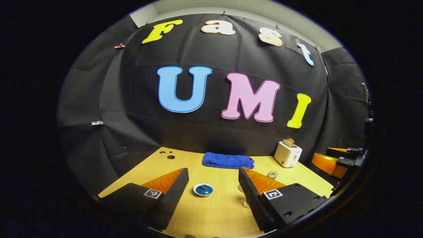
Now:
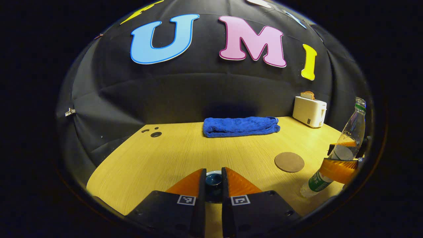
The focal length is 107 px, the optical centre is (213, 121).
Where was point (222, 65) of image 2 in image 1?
[222, 121]
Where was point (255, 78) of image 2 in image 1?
[245, 130]
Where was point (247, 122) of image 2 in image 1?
[234, 159]
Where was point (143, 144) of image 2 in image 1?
[160, 163]
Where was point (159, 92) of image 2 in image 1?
[177, 131]
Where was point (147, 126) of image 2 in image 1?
[163, 149]
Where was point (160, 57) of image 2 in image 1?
[181, 109]
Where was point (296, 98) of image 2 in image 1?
[279, 143]
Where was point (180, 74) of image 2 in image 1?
[193, 123]
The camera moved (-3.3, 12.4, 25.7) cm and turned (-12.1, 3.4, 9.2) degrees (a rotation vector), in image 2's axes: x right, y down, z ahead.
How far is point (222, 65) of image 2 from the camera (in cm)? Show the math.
Match in image 1: (222, 121)
Lens distortion: too large to triangulate
Depth ≈ 40.5 cm
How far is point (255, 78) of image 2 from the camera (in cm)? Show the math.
Match in image 1: (245, 130)
Lens distortion: too large to triangulate
Depth ≈ 45.1 cm
